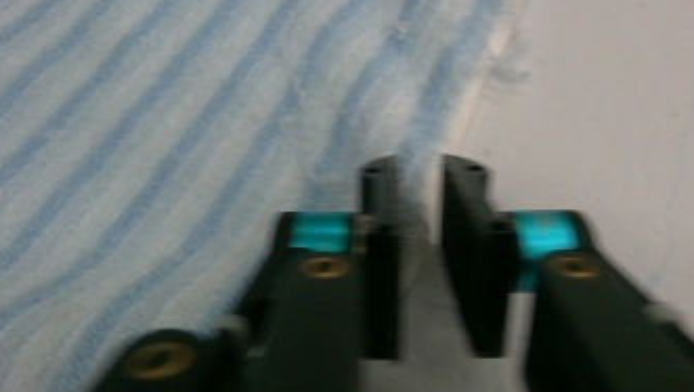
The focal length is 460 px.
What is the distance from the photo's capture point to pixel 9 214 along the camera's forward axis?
120 mm

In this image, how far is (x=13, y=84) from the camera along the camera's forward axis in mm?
139

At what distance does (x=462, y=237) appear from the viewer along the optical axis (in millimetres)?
81

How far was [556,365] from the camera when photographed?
0.060m

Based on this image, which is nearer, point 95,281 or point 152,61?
point 95,281

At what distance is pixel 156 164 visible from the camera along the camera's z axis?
124mm

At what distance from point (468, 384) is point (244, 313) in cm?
5.7

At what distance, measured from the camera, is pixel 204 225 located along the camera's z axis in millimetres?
116

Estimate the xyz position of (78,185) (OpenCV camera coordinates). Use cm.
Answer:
(-7.0, -0.3, 12.3)

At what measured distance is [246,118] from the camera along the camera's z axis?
0.130m

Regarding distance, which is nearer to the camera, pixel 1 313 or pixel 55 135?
pixel 1 313

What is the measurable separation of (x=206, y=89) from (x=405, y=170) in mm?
64

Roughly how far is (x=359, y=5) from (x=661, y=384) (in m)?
0.134

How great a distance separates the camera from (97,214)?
0.118 metres

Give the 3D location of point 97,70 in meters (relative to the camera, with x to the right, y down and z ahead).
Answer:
(-0.075, -0.038, 0.140)

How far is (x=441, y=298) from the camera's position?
0.345 ft

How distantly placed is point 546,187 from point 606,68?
0.048 metres

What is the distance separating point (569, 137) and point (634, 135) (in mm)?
19

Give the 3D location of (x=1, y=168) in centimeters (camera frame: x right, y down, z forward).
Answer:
(-9.2, -0.7, 12.6)

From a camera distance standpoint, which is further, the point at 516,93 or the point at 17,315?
the point at 516,93

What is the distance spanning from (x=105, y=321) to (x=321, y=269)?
0.066 meters
